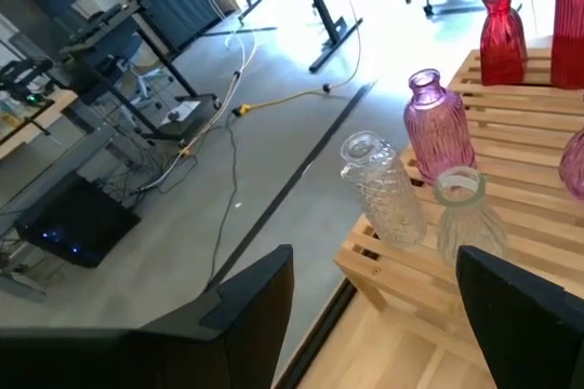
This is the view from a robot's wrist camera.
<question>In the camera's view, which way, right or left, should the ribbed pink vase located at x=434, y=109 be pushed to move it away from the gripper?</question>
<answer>Right</answer>
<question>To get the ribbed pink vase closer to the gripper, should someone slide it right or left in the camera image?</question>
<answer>Left</answer>
